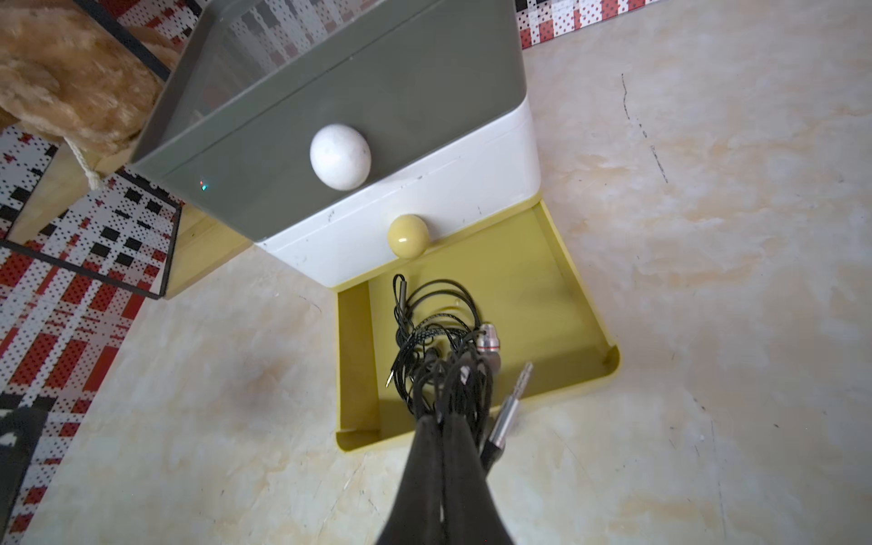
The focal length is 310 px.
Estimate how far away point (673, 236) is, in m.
0.25
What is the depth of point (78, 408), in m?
0.49
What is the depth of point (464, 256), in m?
0.31
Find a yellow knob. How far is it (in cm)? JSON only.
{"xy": [407, 233], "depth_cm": 20.3}
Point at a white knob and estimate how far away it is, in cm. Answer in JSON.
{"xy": [340, 157], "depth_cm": 14.5}
